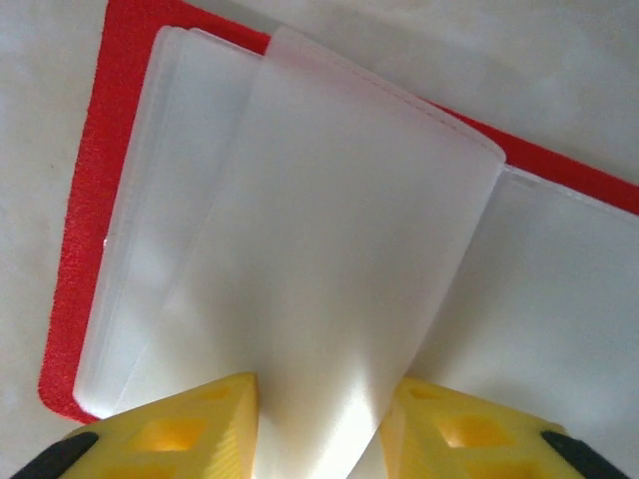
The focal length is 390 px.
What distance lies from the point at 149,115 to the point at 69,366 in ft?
0.224

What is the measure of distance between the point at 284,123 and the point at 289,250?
2.5 cm

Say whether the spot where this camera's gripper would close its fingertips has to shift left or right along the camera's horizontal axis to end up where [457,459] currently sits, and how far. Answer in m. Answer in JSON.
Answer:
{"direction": "right", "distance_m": 0.019}

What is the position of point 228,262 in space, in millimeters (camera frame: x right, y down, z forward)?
(-20, 4, 84)

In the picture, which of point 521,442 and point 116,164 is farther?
point 116,164

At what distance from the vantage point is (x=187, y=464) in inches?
2.19

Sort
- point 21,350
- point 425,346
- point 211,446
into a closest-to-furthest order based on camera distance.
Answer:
point 211,446, point 425,346, point 21,350

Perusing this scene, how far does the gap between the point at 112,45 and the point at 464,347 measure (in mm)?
99

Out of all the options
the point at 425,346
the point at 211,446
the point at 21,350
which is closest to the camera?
the point at 211,446

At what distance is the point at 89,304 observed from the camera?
0.097 metres

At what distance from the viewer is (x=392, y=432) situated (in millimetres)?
82

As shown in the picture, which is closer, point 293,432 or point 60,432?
point 293,432

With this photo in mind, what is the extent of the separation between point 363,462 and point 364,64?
8.9 centimetres

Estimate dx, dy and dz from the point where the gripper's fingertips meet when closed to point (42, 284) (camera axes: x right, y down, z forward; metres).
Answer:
(-0.071, -0.025, 0.005)

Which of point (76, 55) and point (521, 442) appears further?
point (76, 55)

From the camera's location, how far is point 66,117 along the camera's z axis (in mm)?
88

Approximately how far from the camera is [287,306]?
0.083 meters

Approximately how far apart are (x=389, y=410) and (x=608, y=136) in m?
0.071

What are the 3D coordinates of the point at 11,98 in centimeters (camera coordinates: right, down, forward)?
(-7.0, -3.3, 8.9)

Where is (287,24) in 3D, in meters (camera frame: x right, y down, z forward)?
(-0.007, -0.045, 0.079)

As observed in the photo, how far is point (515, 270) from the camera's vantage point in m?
0.078

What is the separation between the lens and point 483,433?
0.070 m

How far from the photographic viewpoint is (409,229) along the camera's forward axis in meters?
0.077

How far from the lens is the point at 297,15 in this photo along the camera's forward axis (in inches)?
3.09

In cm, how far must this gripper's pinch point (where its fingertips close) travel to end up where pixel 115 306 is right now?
5.4
